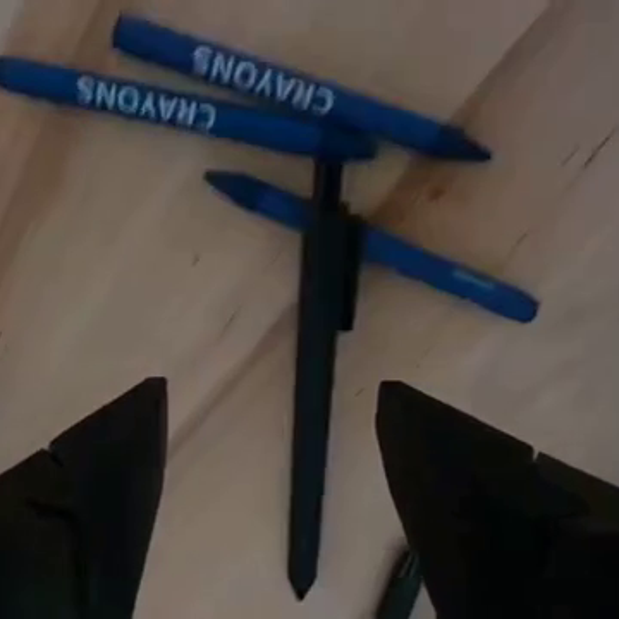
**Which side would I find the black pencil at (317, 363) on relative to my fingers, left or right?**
right

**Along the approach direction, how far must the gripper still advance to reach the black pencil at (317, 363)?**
roughly 40 mm

